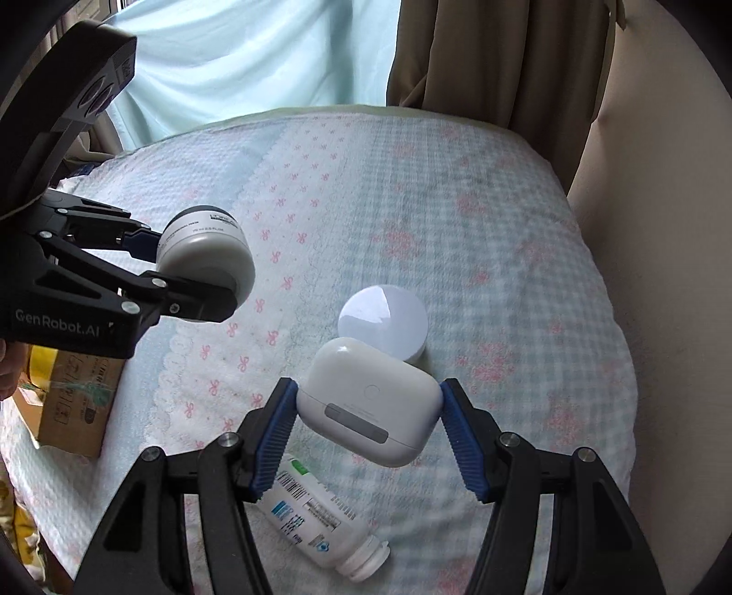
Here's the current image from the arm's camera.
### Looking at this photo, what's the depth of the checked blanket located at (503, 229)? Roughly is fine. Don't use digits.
Three hundred four millimetres.

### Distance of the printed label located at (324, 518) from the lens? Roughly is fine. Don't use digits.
One hundred forty-three millimetres.

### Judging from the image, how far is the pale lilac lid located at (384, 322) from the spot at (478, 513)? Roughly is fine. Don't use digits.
One hundred seventy-two millimetres.

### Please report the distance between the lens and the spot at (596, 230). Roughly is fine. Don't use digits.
Four hundred thirty-nine millimetres.

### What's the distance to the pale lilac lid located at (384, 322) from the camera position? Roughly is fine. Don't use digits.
Two hundred nine millimetres.

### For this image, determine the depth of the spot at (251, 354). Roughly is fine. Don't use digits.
Two hundred forty-four millimetres.

